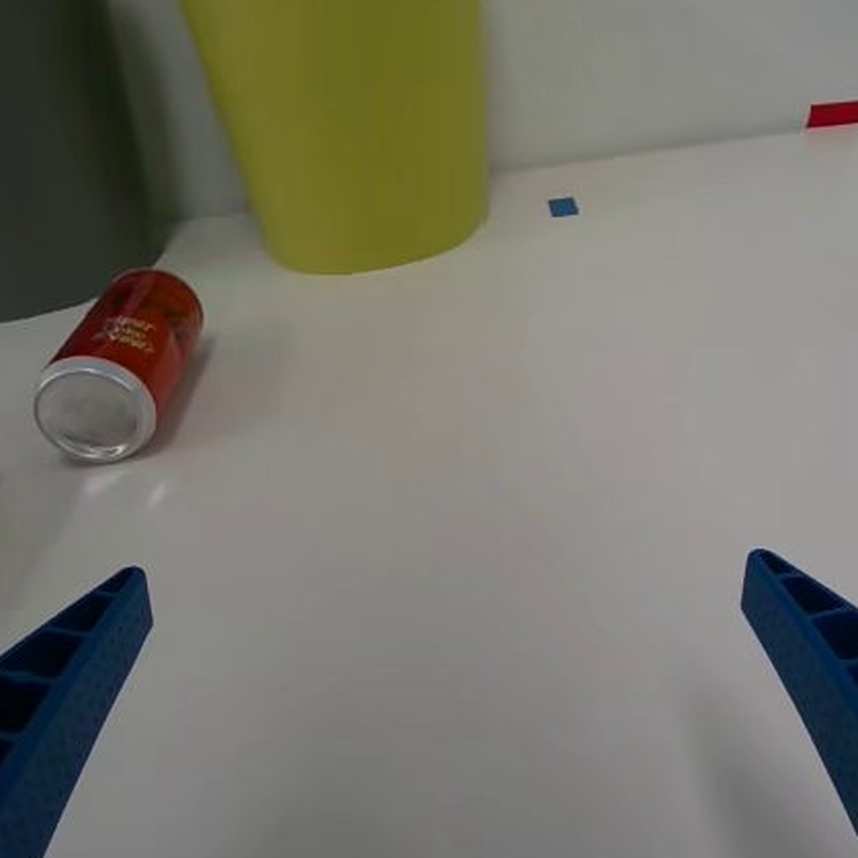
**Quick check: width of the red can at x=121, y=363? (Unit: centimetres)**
~5.3 centimetres.

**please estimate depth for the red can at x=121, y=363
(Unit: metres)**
~0.338 metres.

